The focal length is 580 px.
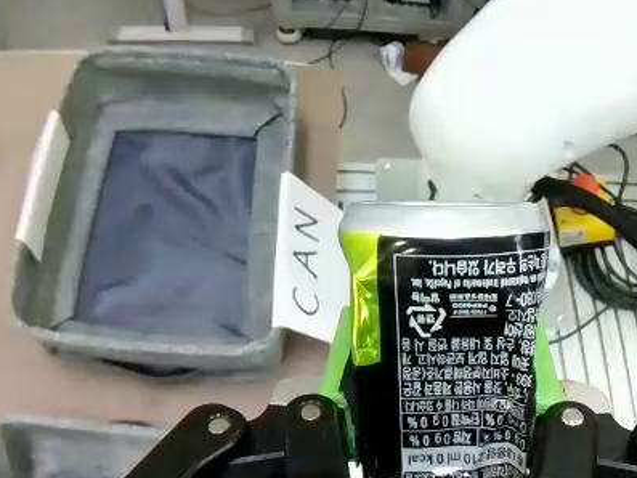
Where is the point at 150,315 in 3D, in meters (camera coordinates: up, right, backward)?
(-0.070, -0.158, -0.523)

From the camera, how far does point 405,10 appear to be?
1.59m

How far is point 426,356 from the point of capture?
120mm

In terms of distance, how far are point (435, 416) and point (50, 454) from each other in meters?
0.41

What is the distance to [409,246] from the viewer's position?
0.385ft

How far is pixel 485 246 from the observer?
11.4 cm

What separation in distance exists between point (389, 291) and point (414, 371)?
1.9cm

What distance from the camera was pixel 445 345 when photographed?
0.12 metres

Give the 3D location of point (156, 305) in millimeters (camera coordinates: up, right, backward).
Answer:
(-62, -153, -530)

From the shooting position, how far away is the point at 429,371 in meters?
0.12

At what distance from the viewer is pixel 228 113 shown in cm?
64.0

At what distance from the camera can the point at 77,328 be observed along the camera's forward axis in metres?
0.50

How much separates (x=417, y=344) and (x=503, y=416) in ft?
0.08

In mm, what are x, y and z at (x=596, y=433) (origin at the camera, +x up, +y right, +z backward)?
(-38, 52, -98)

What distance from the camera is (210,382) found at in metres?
0.49

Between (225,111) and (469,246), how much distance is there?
1.846 ft
